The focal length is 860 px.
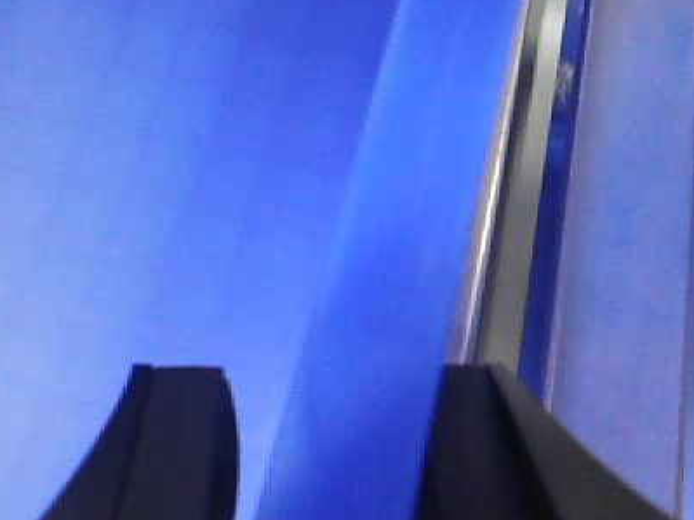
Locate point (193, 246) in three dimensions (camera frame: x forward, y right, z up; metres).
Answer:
(0.262, -0.047, 0.004)

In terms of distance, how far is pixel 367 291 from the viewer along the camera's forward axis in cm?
12.4

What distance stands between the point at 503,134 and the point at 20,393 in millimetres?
167

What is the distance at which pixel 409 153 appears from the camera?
0.14m

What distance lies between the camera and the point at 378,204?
0.450ft

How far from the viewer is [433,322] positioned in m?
0.12

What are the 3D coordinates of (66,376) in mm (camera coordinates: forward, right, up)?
(249, -81, -33)

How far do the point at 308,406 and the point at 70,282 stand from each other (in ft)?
0.54

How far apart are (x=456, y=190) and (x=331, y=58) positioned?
0.16 m

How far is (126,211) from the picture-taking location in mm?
268

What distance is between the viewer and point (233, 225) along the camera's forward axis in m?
0.27

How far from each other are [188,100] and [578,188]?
12.7 cm

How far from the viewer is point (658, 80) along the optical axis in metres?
0.27

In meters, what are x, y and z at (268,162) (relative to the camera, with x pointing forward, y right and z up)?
(0.273, -0.025, 0.031)

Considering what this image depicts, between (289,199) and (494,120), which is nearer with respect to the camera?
(494,120)

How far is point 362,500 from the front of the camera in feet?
0.34

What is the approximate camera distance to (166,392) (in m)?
0.10

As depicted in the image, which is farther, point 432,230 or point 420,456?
point 432,230

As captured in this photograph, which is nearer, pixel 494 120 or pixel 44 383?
pixel 494 120

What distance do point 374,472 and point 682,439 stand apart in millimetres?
159

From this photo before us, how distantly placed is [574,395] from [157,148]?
147 mm

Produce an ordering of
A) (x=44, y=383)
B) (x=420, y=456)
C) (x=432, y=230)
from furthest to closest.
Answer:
(x=44, y=383) → (x=432, y=230) → (x=420, y=456)

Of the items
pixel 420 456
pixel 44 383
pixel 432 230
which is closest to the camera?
pixel 420 456
